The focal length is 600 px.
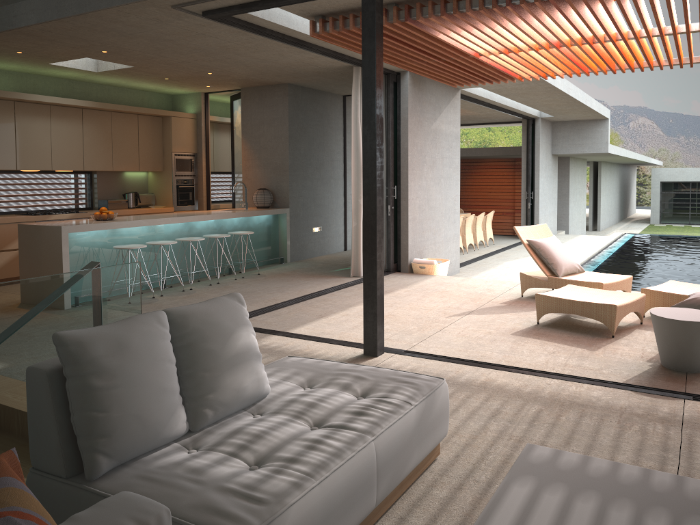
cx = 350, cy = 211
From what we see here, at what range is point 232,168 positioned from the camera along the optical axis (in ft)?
37.1

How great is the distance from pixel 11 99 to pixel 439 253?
6.71 metres

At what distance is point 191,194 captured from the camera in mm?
10876

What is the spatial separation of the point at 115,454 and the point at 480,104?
1182cm

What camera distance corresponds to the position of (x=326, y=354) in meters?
4.79

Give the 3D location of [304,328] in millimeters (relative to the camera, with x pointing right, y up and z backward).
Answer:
(-429, -1101, -5699)

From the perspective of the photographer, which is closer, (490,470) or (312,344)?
(490,470)

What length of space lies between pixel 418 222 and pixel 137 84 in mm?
5098

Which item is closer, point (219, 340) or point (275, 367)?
point (219, 340)

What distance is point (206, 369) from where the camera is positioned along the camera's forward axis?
2466 mm

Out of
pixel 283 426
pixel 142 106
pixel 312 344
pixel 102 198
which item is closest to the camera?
pixel 283 426

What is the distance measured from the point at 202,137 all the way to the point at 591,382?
8437mm

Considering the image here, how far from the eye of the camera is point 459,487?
8.91 feet

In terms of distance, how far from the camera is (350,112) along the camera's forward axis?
11641 millimetres

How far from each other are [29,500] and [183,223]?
7.27 m

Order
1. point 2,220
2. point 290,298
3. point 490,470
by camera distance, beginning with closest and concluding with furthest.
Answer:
1. point 490,470
2. point 290,298
3. point 2,220

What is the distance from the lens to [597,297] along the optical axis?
5714mm

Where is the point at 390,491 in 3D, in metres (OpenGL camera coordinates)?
(0.17, -1.13, -2.45)

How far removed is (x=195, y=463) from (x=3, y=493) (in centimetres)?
107

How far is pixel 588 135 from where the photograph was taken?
16672 mm

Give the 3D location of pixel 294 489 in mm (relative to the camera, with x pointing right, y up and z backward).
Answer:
(-179, -889, -1937)

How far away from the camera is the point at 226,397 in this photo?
2505 millimetres
